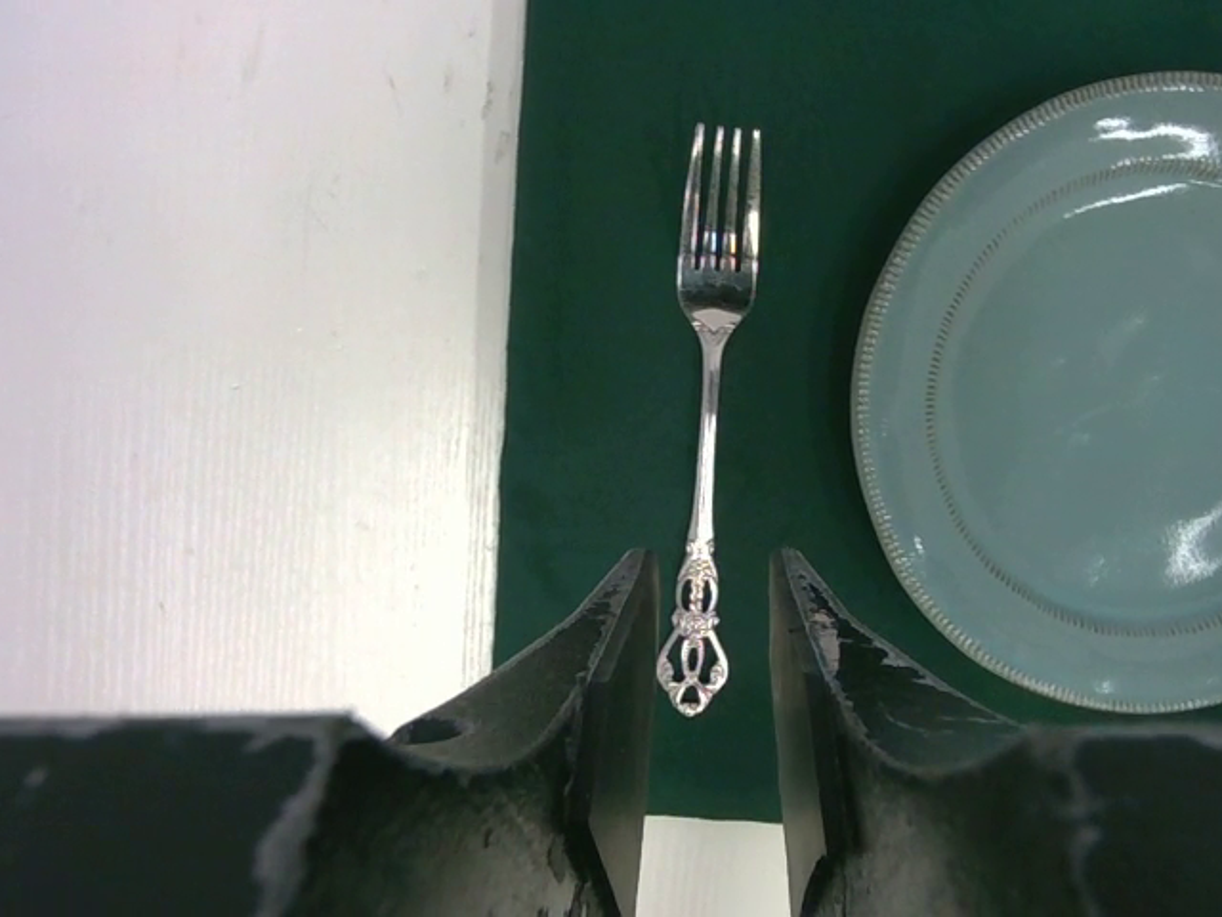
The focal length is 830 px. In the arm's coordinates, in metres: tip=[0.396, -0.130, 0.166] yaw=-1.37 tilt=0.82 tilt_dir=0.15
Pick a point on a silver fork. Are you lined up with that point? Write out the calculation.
Silver fork: pixel (718, 253)
Where the gripper would land if it went straight down: (692, 487)
Error right in the picture ~ 0.009 m
Error up in the picture ~ 0.082 m
Picture right, in the arm's axes = (cos(yaw), sin(yaw)) = (cos(-1.37), sin(-1.37)) = (0.199, -0.980)
Picture up, in the arm's axes = (-sin(yaw), cos(yaw)) = (0.980, 0.199)
Move = error right * picture right + error up * picture up = 0.009 * (0.199, -0.980) + 0.082 * (0.980, 0.199) = (0.082, 0.007) m
Goal = tip + move = (0.396, -0.130) + (0.082, 0.007) = (0.478, -0.123) m
Length of the move = sqrt(0.082**2 + 0.007**2) = 0.082 m
Lined up (within 0.02 m)? 0.082 >= 0.02, so no
